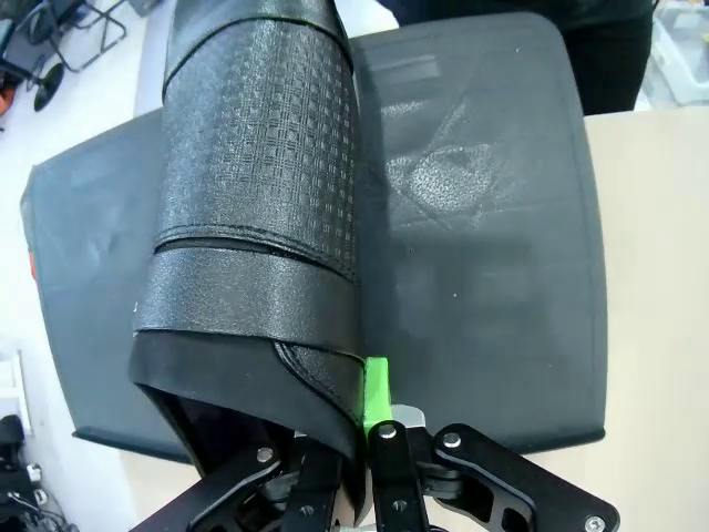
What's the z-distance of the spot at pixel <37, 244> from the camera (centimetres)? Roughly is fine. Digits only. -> 28
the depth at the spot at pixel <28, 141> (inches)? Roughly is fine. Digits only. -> 75
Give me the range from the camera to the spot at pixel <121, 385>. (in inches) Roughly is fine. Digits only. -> 11
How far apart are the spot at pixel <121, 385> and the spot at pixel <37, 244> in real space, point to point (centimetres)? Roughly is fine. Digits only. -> 15
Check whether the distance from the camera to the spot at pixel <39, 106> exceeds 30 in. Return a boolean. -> true
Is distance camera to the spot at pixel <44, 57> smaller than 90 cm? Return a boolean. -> false
